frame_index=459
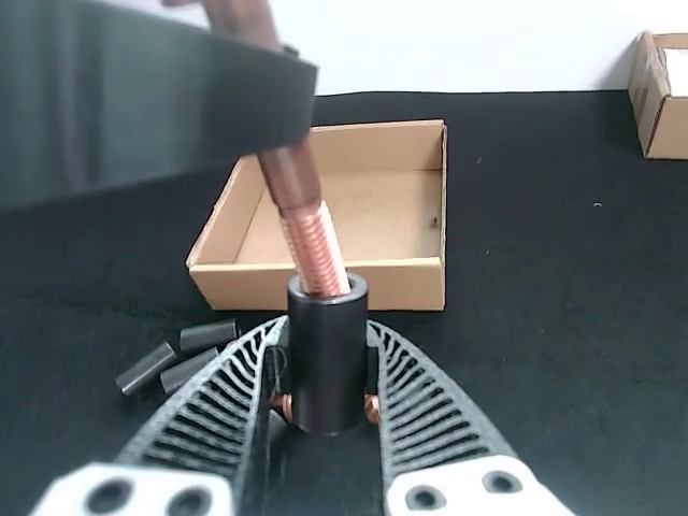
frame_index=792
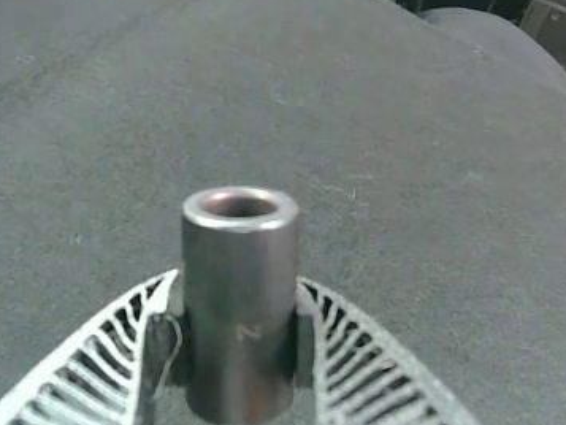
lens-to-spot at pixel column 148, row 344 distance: 4.4 in
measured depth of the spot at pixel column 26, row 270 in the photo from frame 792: 11.2 in
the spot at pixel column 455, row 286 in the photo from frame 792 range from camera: 12.8 in
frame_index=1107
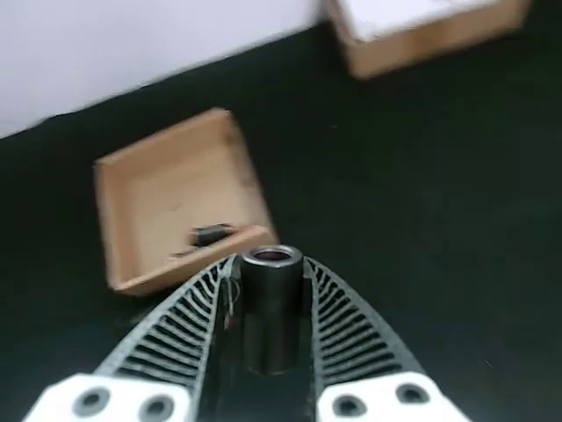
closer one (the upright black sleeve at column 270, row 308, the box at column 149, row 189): the upright black sleeve
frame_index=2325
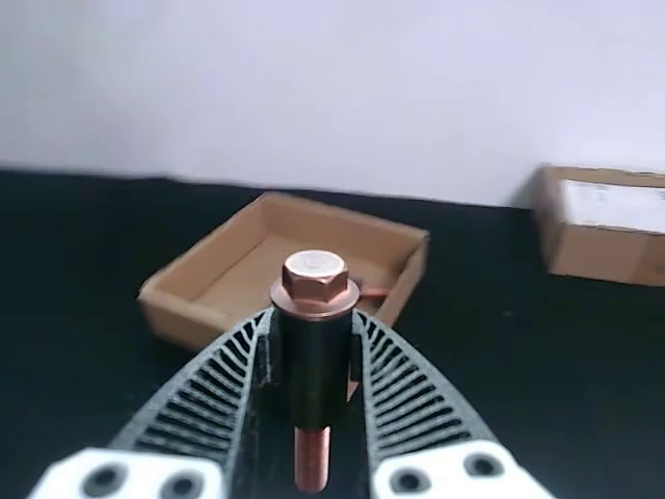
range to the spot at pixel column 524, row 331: 14.1 in
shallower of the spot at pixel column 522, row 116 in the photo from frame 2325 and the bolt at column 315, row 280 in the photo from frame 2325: the bolt at column 315, row 280 in the photo from frame 2325
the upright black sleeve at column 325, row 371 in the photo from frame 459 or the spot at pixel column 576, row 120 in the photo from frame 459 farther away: the spot at pixel column 576, row 120 in the photo from frame 459
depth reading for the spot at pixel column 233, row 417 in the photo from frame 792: 5.0 in
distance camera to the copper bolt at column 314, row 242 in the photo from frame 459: 4.0 in
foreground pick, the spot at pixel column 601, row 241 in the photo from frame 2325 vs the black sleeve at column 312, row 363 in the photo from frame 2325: the black sleeve at column 312, row 363 in the photo from frame 2325
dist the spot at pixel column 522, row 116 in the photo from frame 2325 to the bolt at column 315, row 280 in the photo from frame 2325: 15.7 in
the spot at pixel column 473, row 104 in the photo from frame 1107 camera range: 15.9 in
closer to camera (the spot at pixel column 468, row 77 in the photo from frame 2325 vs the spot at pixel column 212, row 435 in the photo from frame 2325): the spot at pixel column 212, row 435 in the photo from frame 2325
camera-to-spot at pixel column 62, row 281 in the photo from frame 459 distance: 16.7 in
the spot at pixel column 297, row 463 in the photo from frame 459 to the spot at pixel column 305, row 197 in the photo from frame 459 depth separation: 6.1 in
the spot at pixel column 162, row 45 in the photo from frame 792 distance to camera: 16.1 in
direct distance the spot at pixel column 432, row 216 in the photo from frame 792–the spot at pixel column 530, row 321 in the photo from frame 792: 2.6 in
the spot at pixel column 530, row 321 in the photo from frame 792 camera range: 12.6 in
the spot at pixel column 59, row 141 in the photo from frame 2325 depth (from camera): 22.4 in
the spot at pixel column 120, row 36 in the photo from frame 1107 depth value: 19.4 in
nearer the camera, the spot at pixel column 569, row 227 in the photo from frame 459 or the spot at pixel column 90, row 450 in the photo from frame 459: the spot at pixel column 90, row 450 in the photo from frame 459
